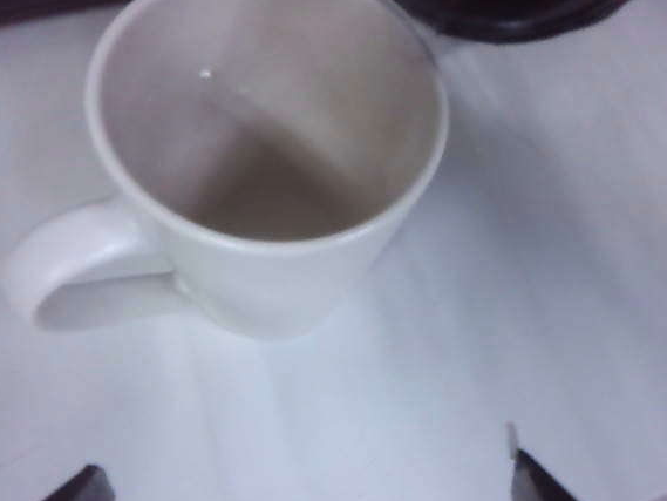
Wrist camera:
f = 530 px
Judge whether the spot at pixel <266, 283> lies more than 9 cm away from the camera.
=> Yep.
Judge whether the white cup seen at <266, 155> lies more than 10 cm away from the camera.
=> Yep.
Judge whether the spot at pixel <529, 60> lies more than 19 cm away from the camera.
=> Yep.
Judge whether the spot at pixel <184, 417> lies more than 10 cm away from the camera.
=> Yep.
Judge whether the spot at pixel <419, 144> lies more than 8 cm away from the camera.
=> Yep.
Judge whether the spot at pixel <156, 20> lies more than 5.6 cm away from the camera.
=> Yep.
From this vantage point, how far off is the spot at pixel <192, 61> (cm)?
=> About 15.4 cm.
